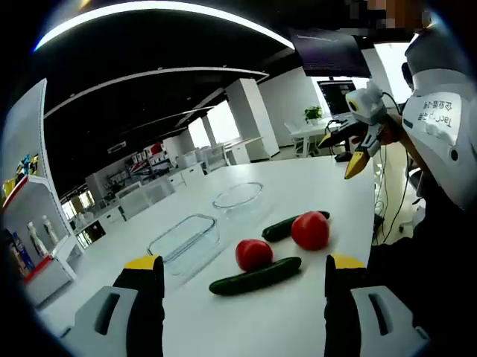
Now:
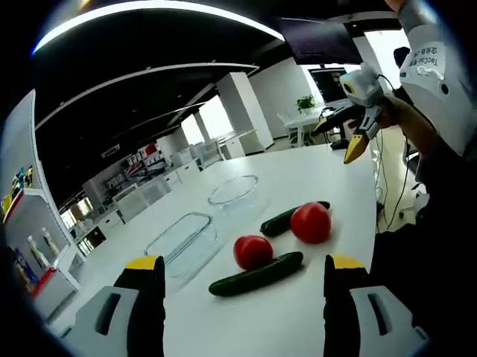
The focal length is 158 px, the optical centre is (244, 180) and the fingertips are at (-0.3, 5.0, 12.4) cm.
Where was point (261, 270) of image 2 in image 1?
[261, 271]
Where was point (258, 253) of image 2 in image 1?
[259, 256]
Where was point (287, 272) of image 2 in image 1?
[285, 275]
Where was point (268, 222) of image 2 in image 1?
[270, 228]
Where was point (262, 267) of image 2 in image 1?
[262, 269]
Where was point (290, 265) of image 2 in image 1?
[288, 269]
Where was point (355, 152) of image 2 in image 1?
[356, 168]
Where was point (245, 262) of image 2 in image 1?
[246, 264]
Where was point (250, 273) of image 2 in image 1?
[250, 274]
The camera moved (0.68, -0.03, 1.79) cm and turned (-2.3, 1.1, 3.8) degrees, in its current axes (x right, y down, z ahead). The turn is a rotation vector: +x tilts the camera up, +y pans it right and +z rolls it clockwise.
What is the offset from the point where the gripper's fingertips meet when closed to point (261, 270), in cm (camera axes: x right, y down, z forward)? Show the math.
Match in image 1: (261, 271)
Lens distortion: too large to triangulate
Estimated depth ≈ 21.8 cm
Right of the camera ≈ 2.8 cm
Down from the camera ≈ 14.0 cm
From the fingertips = (right, down, depth) - fingertips = (2.8, 14.0, 21.8) - (-0.3, 5.0, 12.4) = (3.1, 9.0, 9.4) cm
Would the fingertips close on that exact spot? no
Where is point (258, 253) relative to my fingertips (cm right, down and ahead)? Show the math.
Match in image 1: (259, 256)
Lens distortion: small
Without the rotation = (259, 256) rotated by (2.3, -1.1, -3.8) degrees = (260, 247)
Shift in y = 247 - 253 = -6 px, too small to triangulate
Estimated depth ≈ 24.1 cm
Right of the camera ≈ 2.4 cm
Down from the camera ≈ 12.1 cm
From the fingertips = (right, down, depth) - fingertips = (2.4, 12.1, 24.1) - (-0.3, 5.0, 12.4) = (2.7, 7.1, 11.7) cm
Would the fingertips close on that exact spot? no
